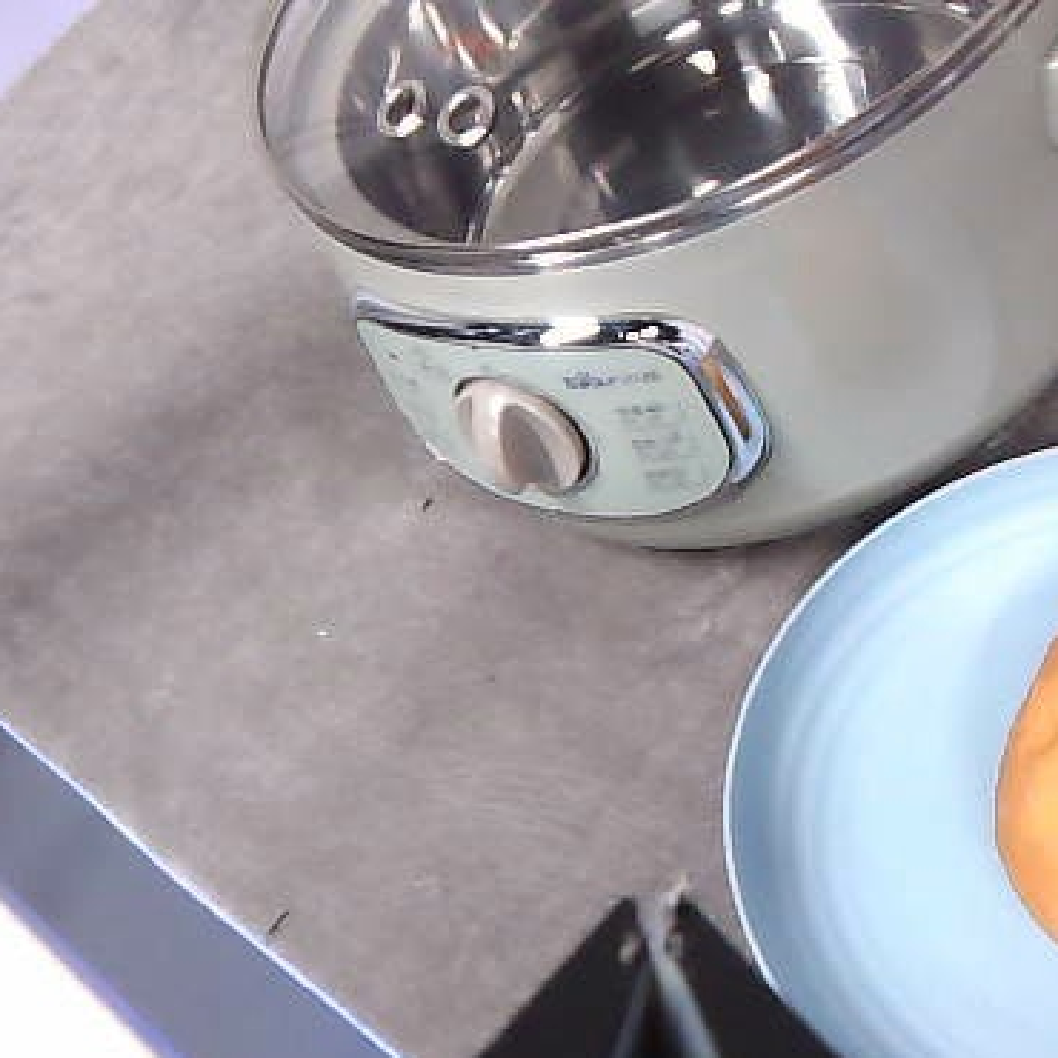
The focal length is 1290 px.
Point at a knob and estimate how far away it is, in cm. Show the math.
Pixel: (527, 444)
Endpoints: (496, 379), (552, 492)
Span in the image = sqrt((552 - 496)^2 + (492 - 379)^2) = 126 px
Actual span ≈ 3.5 cm
Depth = focal length * actual span / span in the image = 1290 * 3.5 / 126 = 35.8 cm
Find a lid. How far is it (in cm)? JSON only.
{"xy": [456, 135], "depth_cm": 42.1}
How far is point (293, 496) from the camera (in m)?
0.492
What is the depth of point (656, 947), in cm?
11.7
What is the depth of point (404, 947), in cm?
38.0
